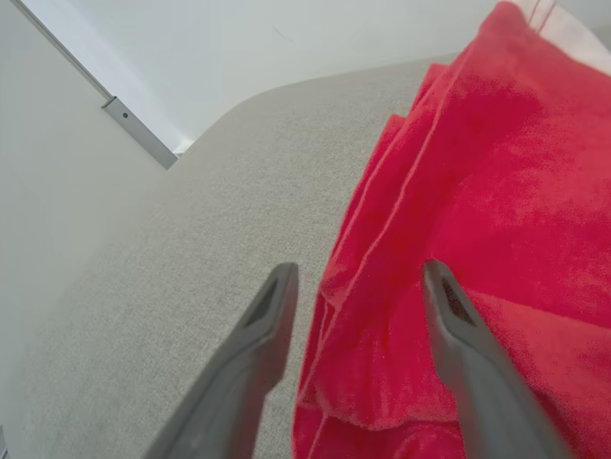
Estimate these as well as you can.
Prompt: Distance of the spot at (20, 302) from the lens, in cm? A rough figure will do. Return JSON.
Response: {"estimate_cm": 94}

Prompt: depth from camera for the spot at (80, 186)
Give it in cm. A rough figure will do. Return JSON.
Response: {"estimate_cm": 105}

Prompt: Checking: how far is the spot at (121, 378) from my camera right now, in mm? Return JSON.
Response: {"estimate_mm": 303}

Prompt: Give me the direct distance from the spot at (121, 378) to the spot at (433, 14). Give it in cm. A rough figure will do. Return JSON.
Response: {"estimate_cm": 51}

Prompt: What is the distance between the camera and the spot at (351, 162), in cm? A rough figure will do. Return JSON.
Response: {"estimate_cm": 30}

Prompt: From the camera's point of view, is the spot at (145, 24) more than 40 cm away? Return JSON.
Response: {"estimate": true}

